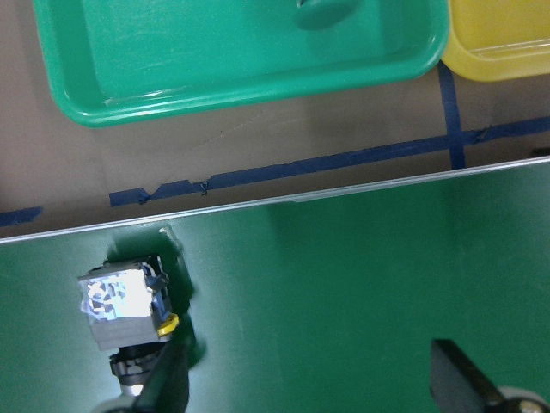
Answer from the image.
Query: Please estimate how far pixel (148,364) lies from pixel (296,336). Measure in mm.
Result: About 82 millimetres.
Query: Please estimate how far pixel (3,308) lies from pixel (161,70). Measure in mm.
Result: About 176 millimetres.
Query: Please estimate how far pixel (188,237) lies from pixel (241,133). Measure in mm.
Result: About 93 millimetres.
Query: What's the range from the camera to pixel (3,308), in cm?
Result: About 23 centimetres.
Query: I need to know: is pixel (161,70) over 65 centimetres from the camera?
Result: No.
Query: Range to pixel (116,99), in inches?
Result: About 11 inches.
